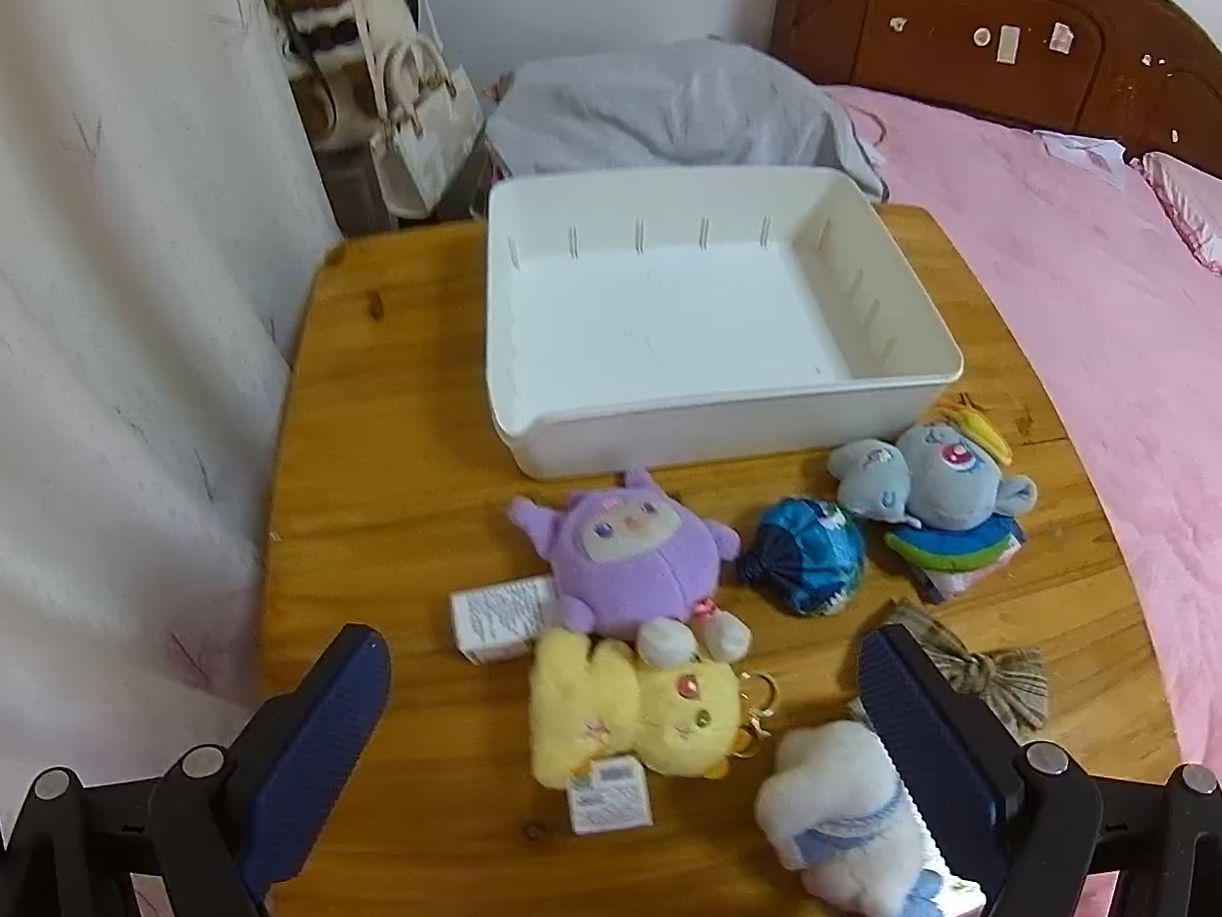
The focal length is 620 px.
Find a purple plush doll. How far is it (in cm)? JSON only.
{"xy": [636, 566], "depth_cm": 29.6}
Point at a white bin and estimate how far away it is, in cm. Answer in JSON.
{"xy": [675, 314], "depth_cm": 42.2}
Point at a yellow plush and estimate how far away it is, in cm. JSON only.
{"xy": [597, 701], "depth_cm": 27.5}
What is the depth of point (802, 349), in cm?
41.0
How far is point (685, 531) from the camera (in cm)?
30.8
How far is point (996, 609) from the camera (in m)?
0.323
